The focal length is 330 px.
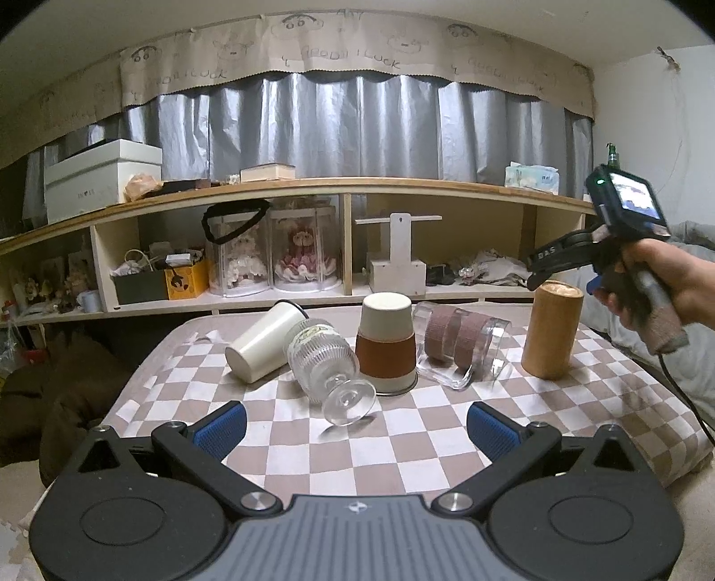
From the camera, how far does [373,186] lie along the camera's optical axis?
0.714m

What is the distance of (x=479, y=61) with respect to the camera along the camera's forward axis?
0.836m

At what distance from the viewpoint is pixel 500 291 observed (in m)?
0.856

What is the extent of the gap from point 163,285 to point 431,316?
73.5 cm

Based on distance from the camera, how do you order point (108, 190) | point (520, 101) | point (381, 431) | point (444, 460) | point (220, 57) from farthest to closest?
point (520, 101) > point (220, 57) > point (108, 190) > point (381, 431) > point (444, 460)

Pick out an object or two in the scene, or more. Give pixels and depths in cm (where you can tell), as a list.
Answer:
- glass goblet (329,364)
- sleeved paper cup (385,342): 37.0 cm
- white cup (264,342): 39.8 cm
- clear mug (460,351)
- checkered cloth (402,442): 31.2 cm

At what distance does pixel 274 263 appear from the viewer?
0.871 m

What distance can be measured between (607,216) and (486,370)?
0.259m

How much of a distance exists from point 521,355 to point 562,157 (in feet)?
3.379

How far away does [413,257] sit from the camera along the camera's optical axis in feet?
2.792

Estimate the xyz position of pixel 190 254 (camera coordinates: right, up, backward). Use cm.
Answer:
(-44.3, 18.8, -79.7)

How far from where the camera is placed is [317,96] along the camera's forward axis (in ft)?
2.911

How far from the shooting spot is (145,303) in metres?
0.799

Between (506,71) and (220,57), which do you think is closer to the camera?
(220,57)

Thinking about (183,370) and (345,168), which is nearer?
(183,370)

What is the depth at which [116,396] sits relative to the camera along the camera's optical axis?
1.709 ft

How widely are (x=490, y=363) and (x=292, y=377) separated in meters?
0.263

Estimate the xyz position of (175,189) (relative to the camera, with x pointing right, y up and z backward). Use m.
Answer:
(-0.444, 0.333, -0.684)
